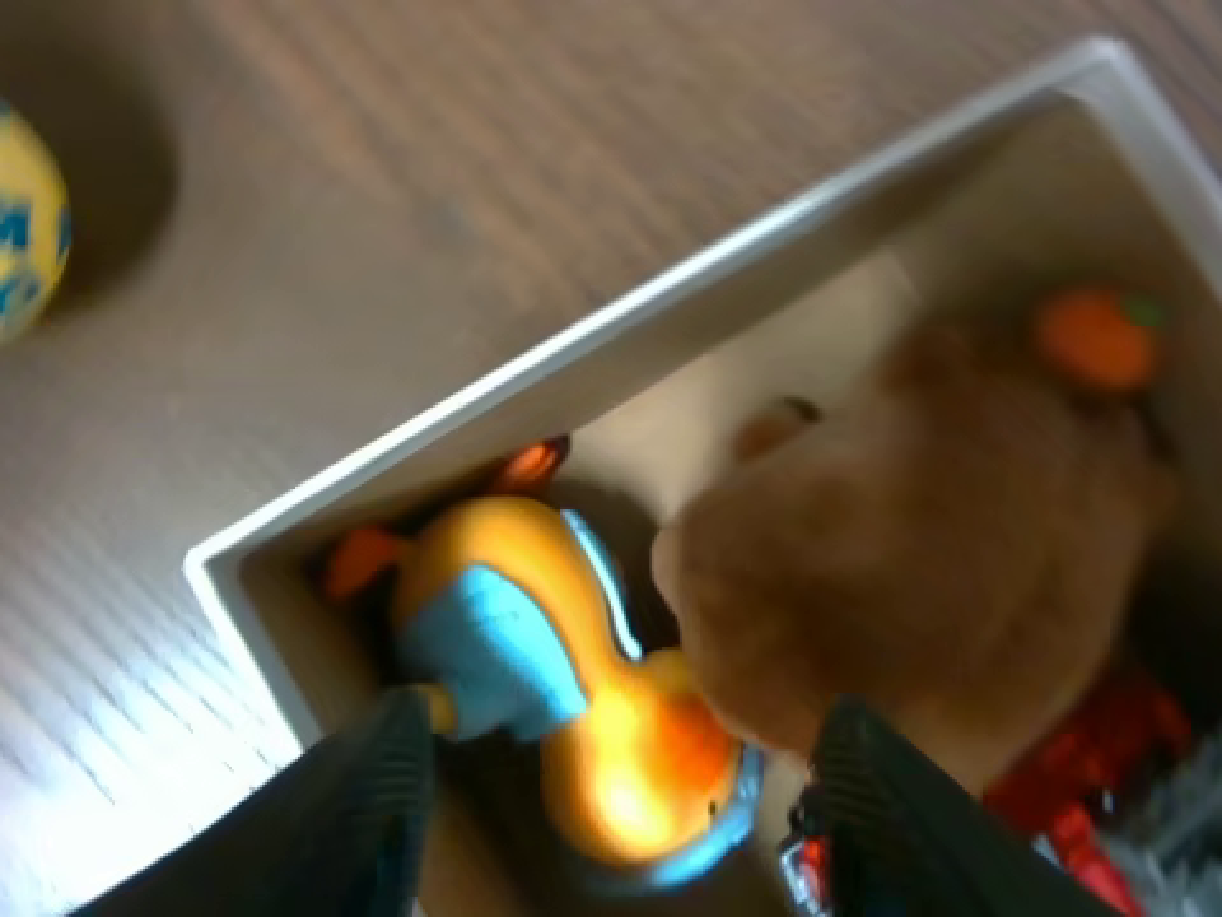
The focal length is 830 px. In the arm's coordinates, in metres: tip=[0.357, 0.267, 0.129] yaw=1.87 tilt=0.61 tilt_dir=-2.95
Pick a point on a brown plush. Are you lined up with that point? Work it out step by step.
Brown plush: pixel (894, 569)
Where the gripper would land if lowered vertically: (585, 683)
Gap right in the picture ≈ 0.053 m
Gap up in the picture ≈ 0.023 m
Picture right, in the arm's axes = (cos(yaw), sin(yaw)) = (cos(1.87), sin(1.87)) = (-0.295, 0.956)
Picture up, in the arm's axes = (-sin(yaw), cos(yaw)) = (-0.956, -0.295)
Move = gap right × picture right + gap up × picture up = 0.053 × (-0.295, 0.956) + 0.023 × (-0.956, -0.295) = (-0.038, 0.044) m
Target = tip + move = (0.357, 0.267) + (-0.038, 0.044) = (0.319, 0.311) m
Distance to move = √((-0.038)² + 0.044²) = 0.058 m
Lined up (within 0.02 m)? 0.058 ≥ 0.02, so no
